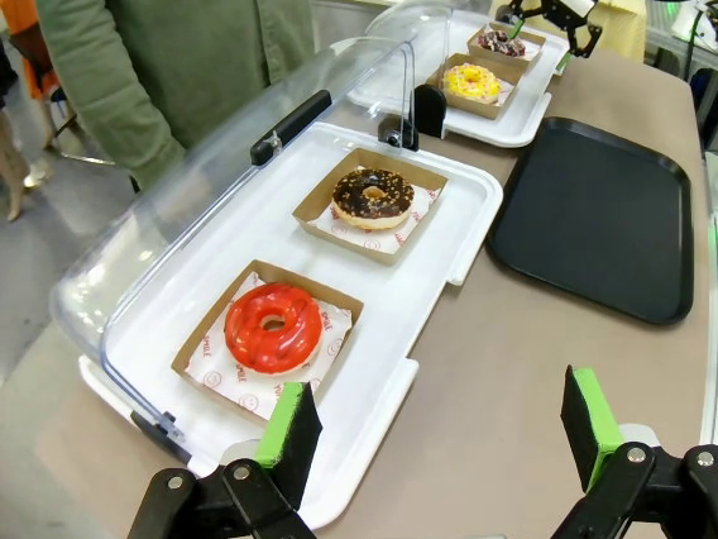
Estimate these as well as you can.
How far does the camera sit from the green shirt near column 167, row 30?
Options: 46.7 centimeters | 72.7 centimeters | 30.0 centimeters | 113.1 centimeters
46.7 centimeters
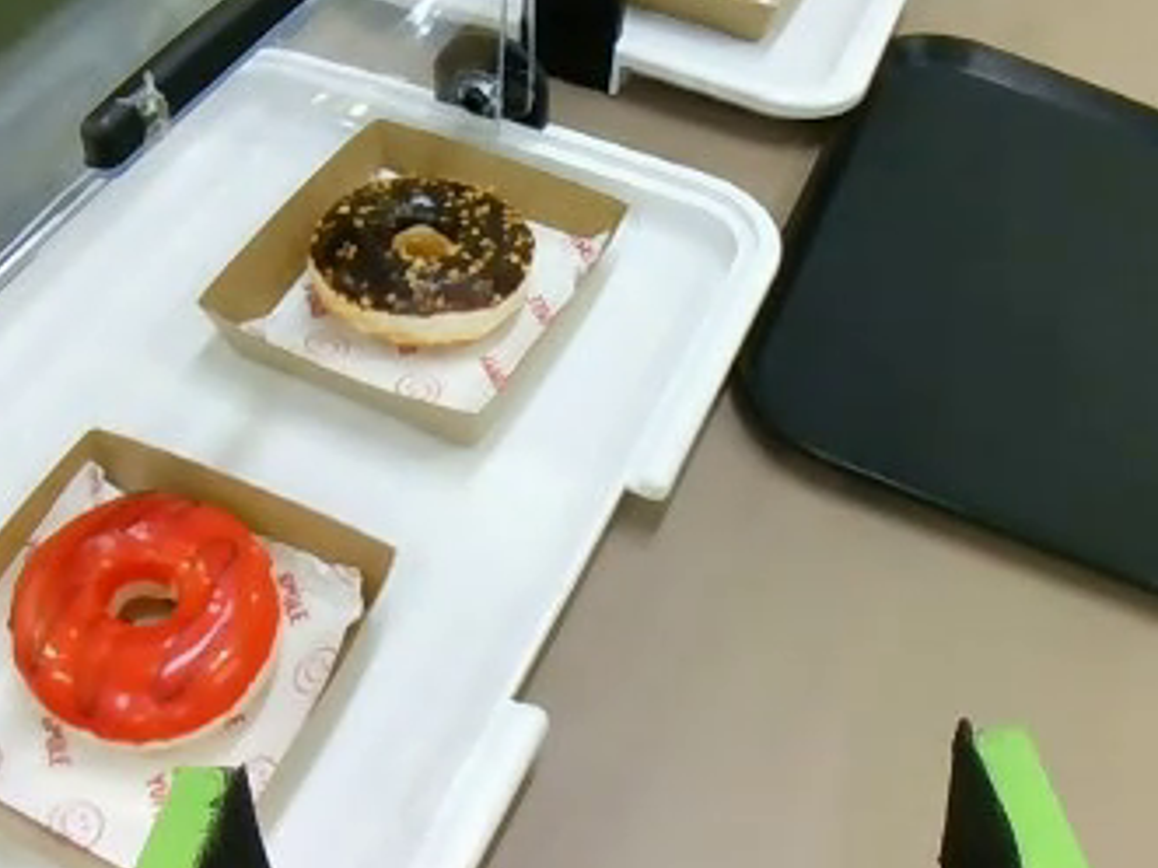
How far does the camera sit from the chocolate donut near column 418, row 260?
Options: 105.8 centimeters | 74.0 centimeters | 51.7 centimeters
51.7 centimeters
